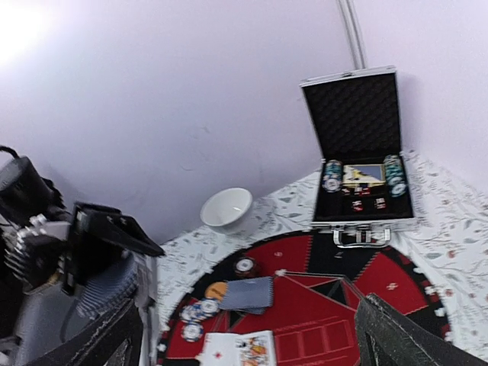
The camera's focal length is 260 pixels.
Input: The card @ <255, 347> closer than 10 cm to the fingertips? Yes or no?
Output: No
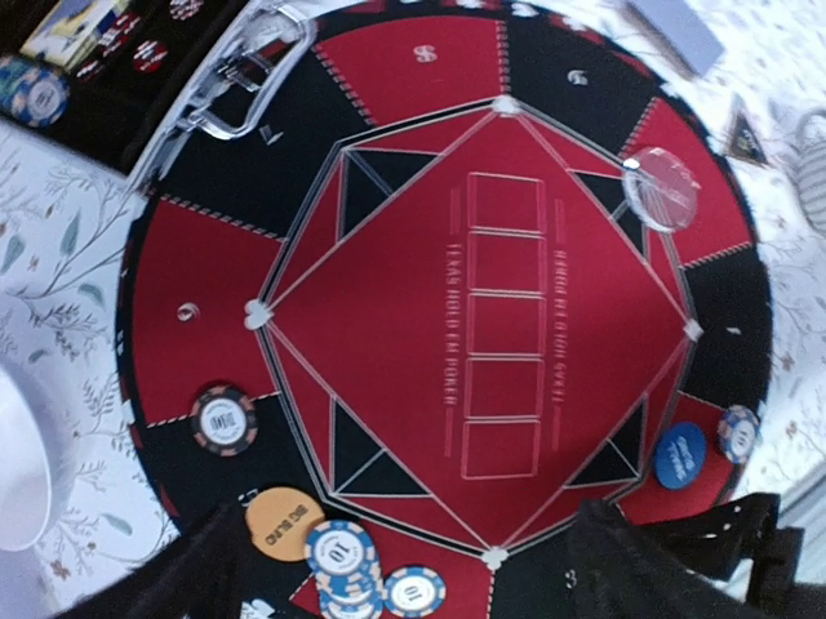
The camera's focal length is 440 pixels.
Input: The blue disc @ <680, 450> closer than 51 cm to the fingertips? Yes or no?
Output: Yes
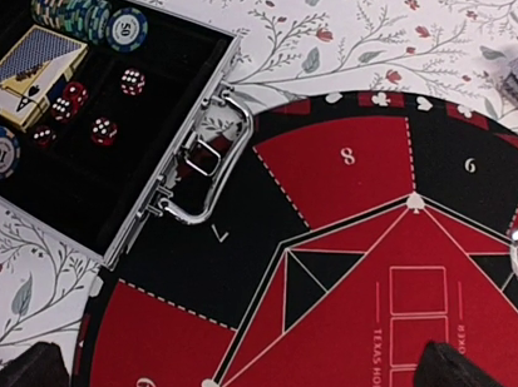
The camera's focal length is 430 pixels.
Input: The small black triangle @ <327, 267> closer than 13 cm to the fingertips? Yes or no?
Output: No
